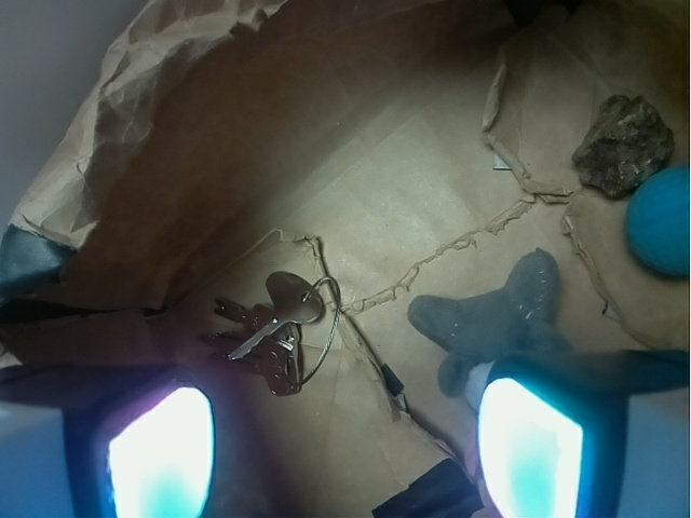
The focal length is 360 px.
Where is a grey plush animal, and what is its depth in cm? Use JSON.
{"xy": [497, 317], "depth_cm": 13.2}
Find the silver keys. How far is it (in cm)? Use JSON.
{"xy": [274, 326], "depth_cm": 18.1}
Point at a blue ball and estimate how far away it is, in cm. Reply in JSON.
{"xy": [664, 221], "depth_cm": 11.1}
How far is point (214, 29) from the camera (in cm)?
10.3
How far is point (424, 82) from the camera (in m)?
0.167
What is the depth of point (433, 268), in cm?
16.4
